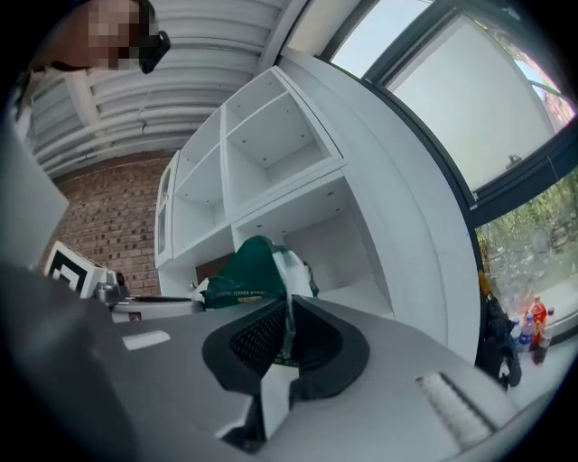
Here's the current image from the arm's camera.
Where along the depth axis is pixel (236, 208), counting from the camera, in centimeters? 31.1 cm
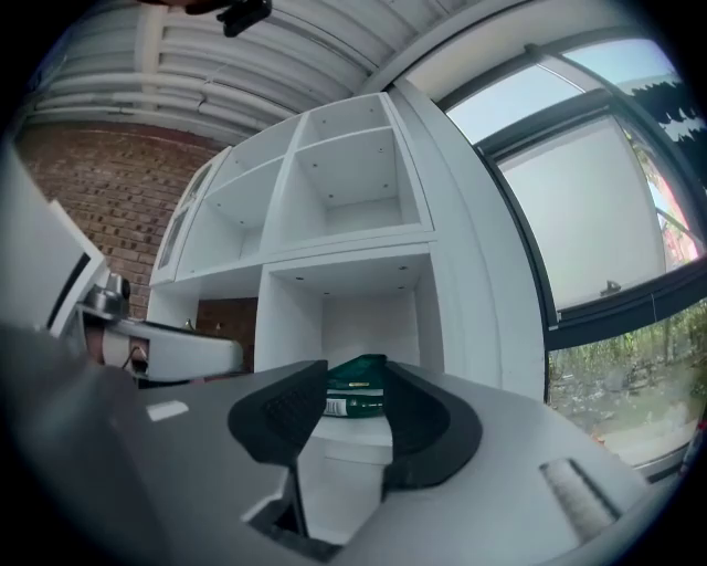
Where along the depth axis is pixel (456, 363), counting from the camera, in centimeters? 16.2 cm
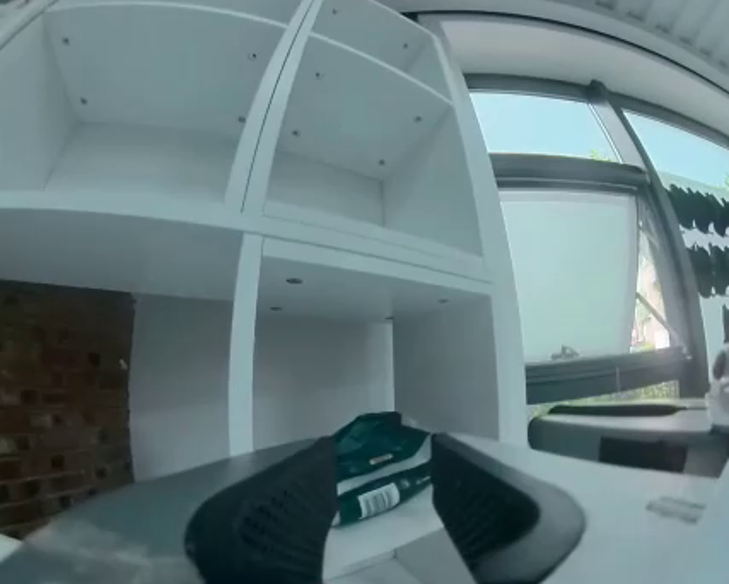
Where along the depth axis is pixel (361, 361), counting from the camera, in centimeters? 43.3 cm
